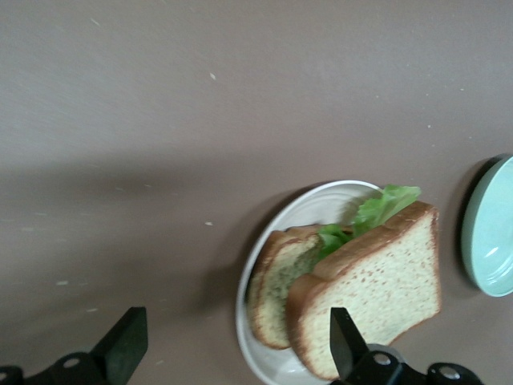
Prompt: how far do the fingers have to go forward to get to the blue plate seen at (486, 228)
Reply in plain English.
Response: 0.266 meters from the fingertips.

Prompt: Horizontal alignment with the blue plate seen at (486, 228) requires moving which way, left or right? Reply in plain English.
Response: Right, I think.

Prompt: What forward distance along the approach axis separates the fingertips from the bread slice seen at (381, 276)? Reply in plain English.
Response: 0.077 meters ahead.

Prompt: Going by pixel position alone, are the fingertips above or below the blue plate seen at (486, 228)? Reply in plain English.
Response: The fingertips appear below the blue plate seen at (486, 228) in the picture.

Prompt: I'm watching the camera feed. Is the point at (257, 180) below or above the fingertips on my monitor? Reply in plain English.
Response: The point at (257, 180) appears above the fingertips in the picture.

